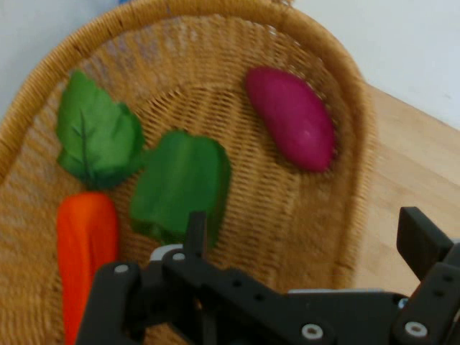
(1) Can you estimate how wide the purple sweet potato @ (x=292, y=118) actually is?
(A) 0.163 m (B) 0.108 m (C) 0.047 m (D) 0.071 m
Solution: C
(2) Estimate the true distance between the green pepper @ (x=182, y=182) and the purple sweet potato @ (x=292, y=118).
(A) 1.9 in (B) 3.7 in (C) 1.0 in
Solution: B
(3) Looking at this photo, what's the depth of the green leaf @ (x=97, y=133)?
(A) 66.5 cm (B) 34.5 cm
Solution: B
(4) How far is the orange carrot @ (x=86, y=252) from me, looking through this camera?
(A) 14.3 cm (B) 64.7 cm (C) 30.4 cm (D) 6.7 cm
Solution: C
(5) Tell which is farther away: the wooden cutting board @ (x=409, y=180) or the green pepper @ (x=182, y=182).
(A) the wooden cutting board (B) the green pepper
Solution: A
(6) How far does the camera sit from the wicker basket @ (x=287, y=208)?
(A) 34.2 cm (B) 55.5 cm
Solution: A
